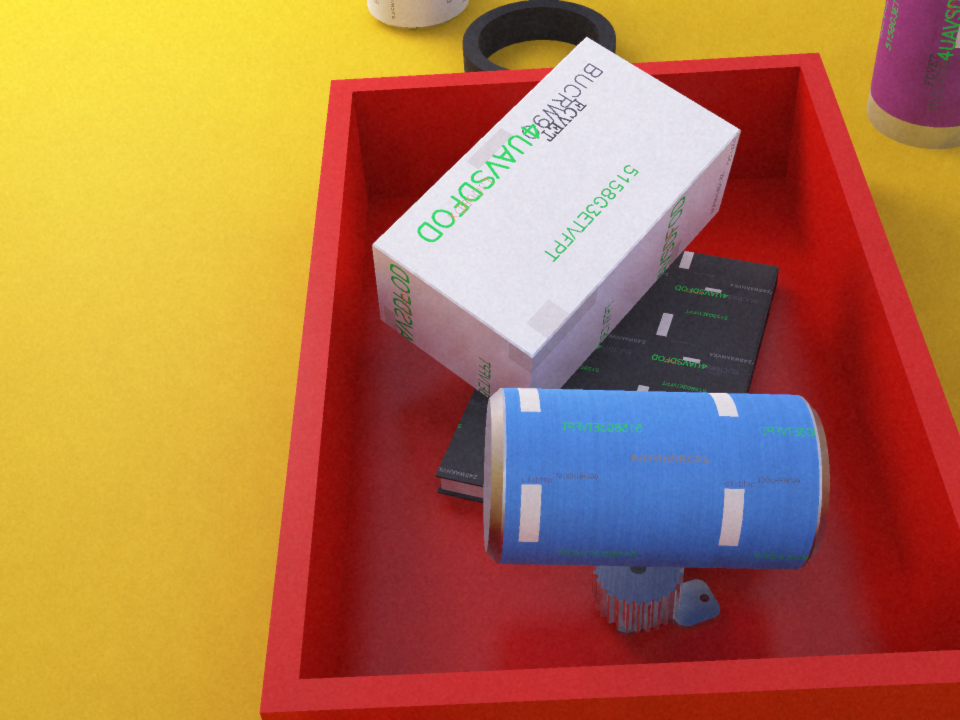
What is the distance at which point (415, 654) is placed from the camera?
540 millimetres

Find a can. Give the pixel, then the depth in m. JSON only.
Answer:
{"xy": [654, 479], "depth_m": 0.473}

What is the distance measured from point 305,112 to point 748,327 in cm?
32.8

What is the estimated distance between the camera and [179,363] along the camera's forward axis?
673 millimetres

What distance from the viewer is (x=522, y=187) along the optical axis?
594 mm

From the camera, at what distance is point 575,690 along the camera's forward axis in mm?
443

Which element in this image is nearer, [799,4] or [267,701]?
[267,701]

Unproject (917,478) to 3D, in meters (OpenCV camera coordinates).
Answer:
(0.174, 0.047, 0.529)

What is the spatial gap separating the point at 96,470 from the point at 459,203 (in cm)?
21.2

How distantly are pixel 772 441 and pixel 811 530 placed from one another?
3.5 centimetres

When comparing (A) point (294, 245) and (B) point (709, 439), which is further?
(A) point (294, 245)

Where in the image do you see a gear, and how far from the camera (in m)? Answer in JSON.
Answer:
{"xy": [637, 595], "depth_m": 0.527}

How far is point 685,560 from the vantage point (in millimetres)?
489

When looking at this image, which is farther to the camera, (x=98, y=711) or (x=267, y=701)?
(x=98, y=711)

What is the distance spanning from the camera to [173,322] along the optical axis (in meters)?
0.69

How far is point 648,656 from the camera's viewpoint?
1.750 feet

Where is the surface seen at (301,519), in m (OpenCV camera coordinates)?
(-0.067, 0.060, 0.501)

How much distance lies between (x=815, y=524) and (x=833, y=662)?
0.175ft

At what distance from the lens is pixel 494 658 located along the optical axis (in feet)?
1.76
